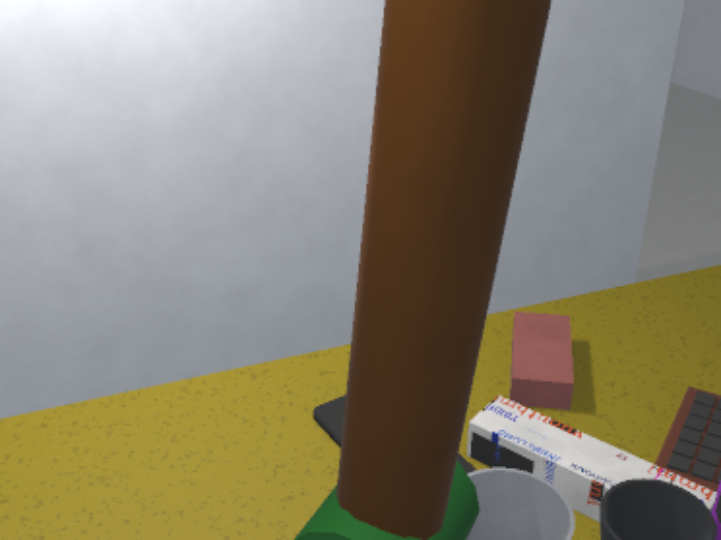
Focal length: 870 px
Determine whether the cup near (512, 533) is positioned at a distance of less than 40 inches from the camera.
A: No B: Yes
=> B: Yes
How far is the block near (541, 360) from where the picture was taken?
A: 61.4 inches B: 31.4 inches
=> B: 31.4 inches
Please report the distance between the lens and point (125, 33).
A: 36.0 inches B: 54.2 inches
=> A: 36.0 inches
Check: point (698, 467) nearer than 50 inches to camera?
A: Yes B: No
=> A: Yes
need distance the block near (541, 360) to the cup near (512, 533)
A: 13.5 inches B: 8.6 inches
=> B: 8.6 inches
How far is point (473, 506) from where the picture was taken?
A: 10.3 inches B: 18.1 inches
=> B: 18.1 inches
